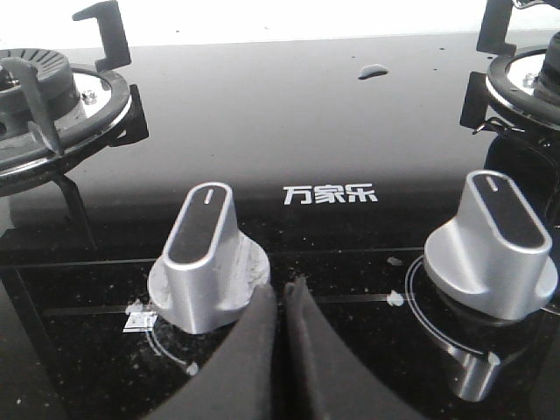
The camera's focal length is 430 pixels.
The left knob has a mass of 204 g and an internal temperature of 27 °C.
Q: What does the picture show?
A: It shows a glossy black gas stove top with two silver knobs, parts of two burners and white Chinese lettering.
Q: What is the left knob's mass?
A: The left knob's mass is 204 g.
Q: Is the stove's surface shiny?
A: Yes, the stove's black surface is shiny.
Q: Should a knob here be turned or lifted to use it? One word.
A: Turned
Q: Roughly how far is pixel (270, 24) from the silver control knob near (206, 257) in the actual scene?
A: About 462 mm
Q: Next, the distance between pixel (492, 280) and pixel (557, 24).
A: About 466 mm
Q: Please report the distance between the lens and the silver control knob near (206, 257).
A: About 128 mm
